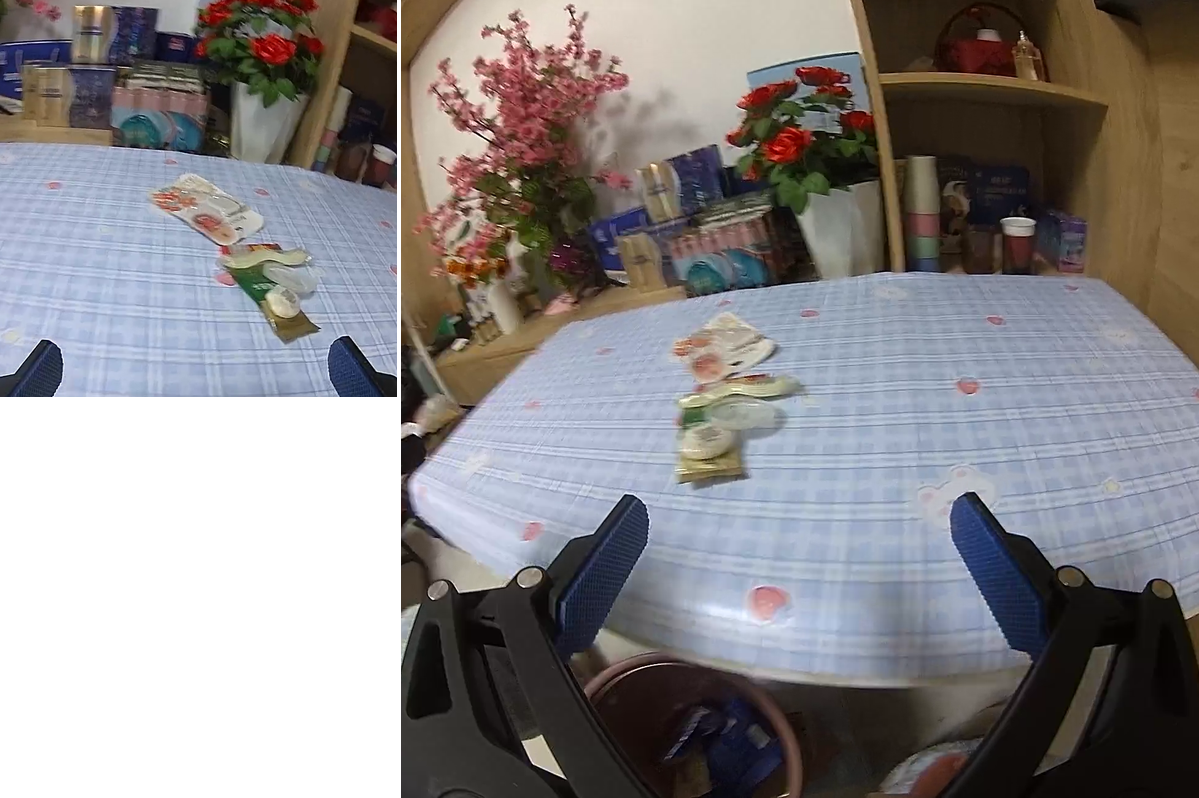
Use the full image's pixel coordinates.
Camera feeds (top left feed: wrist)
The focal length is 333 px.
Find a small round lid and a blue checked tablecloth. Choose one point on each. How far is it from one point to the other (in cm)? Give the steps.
Small round lid: pixel (277, 302), depth ≈ 32.4 cm
Blue checked tablecloth: pixel (33, 264), depth ≈ 34.8 cm
Offset across the image ≈ 26.9 cm
Depth offset = 34.8 − 32.4 = 2.4 cm
Total distance = √(offset across the image² + depth offset²) = √(26.9² + 2.4²) = 27.0 cm
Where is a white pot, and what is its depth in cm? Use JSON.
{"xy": [265, 128], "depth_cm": 67.1}
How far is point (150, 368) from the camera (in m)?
0.27
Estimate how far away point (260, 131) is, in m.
0.68
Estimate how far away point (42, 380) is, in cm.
9.1
